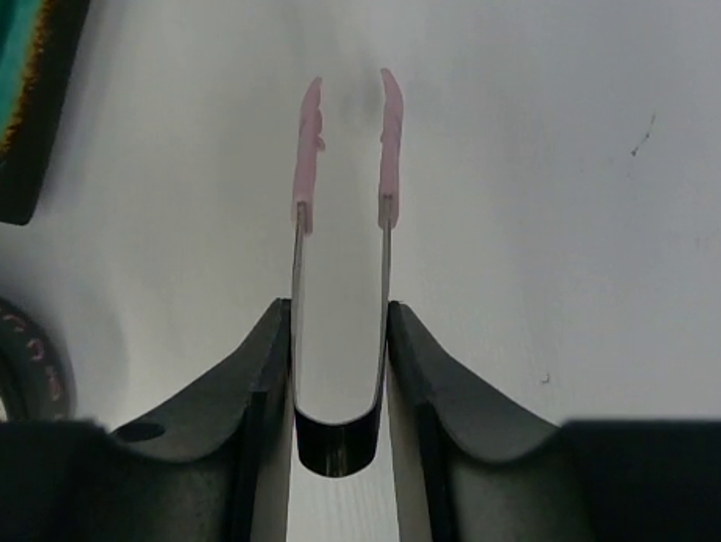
At what distance from the camera does the spot at pixel (105, 475) appear? In m, please. Just the number.
0.040
Where along the depth axis is the spot at pixel (524, 152), counting from the camera? In m, please. Just the number.
0.298
Need depth of the spot at pixel (427, 13) from the camera. In m, please. Just the number.
0.290
